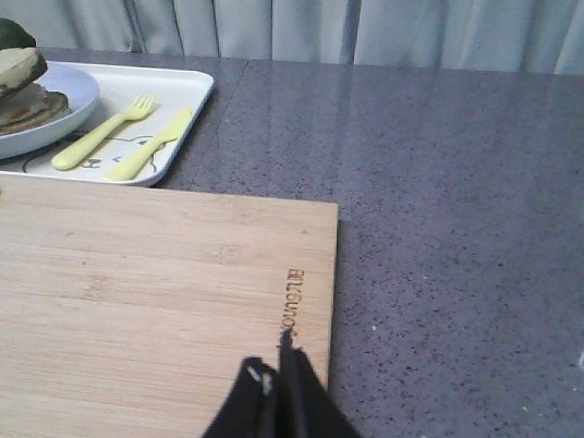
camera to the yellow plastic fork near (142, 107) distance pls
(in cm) 56.1 centimeters
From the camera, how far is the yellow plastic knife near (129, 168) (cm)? 45.4 centimeters
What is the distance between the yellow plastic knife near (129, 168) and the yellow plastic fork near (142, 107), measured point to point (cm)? 13.3 centimeters
